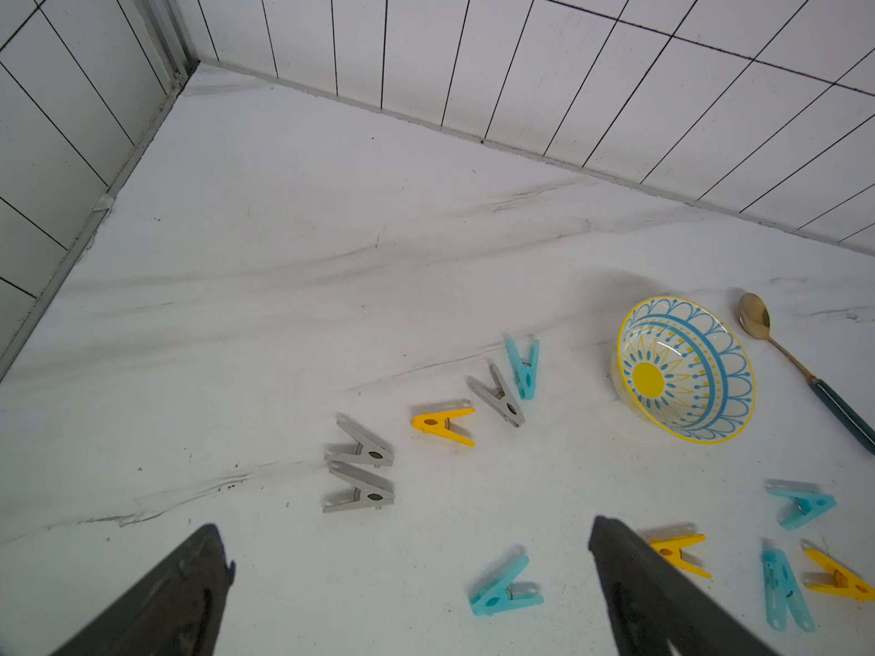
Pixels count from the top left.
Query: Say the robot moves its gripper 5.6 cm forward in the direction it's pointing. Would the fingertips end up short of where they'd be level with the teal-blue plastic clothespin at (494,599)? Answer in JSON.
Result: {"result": true}
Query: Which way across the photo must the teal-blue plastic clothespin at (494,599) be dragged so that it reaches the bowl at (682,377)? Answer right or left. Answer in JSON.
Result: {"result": "right"}
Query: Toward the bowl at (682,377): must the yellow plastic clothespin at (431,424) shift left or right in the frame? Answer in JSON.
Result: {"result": "right"}
